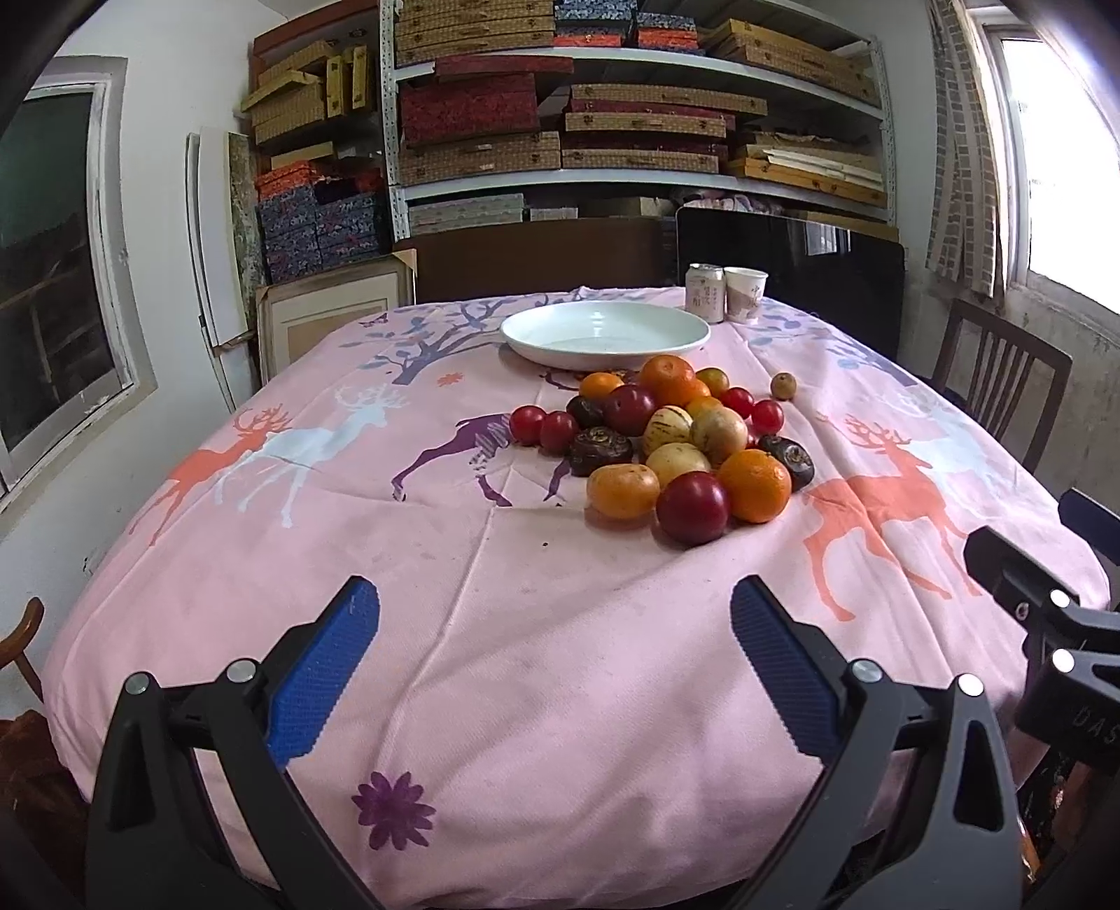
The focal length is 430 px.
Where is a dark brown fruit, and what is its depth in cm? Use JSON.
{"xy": [596, 446], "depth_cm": 28.9}
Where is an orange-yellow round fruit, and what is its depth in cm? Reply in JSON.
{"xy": [756, 481], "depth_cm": 22.4}
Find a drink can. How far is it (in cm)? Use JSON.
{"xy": [705, 289], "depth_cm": 58.9}
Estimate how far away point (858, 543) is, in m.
0.206
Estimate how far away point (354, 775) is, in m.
0.116
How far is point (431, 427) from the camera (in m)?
0.367
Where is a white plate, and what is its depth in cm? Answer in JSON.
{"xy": [589, 336], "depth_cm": 55.6}
